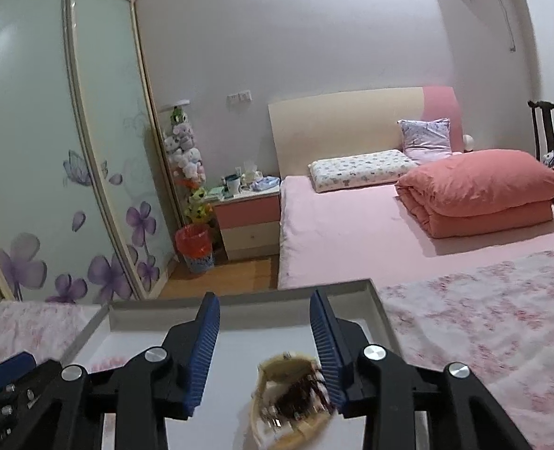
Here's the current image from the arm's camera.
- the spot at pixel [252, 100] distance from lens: 195.2 cm
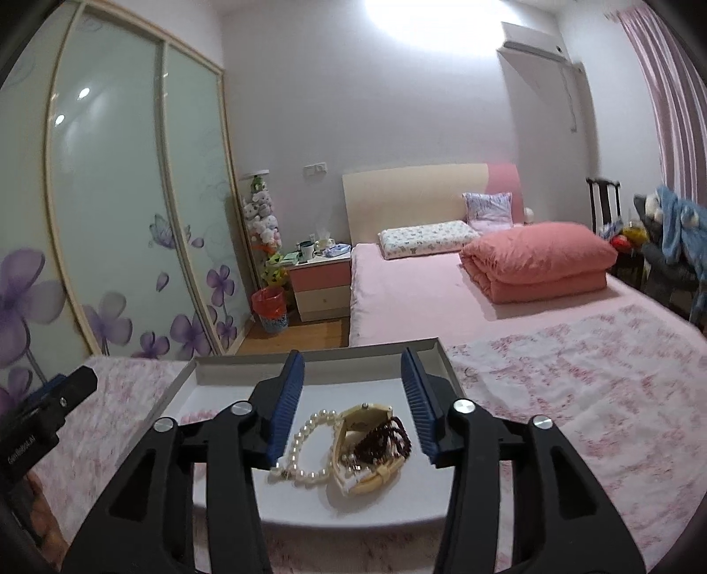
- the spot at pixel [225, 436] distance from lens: 6.1 cm
